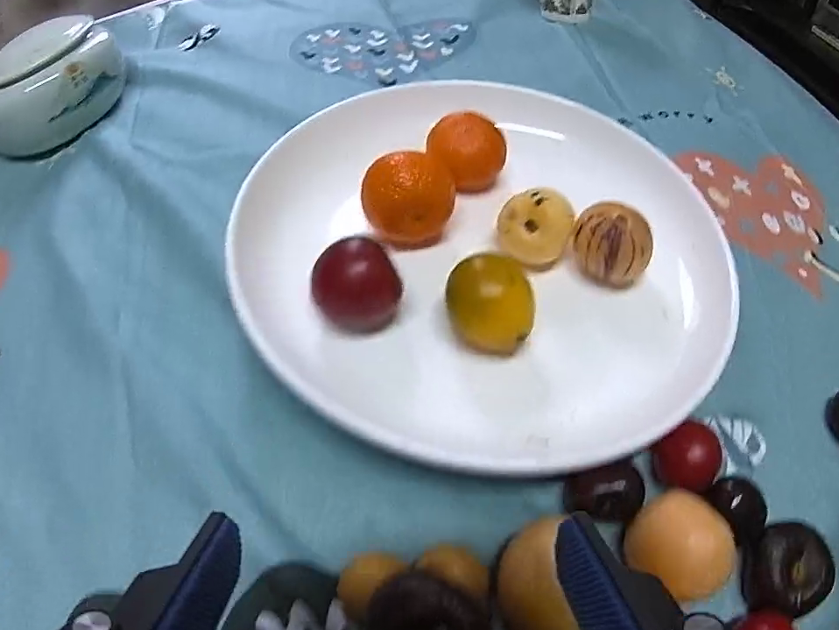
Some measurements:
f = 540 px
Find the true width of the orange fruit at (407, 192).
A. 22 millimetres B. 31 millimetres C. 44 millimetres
C.
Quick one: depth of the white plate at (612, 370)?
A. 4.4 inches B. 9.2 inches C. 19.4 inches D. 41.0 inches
B.
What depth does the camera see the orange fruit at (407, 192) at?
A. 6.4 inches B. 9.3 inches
B.
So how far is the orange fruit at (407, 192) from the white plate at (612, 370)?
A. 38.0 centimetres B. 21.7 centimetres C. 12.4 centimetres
C.
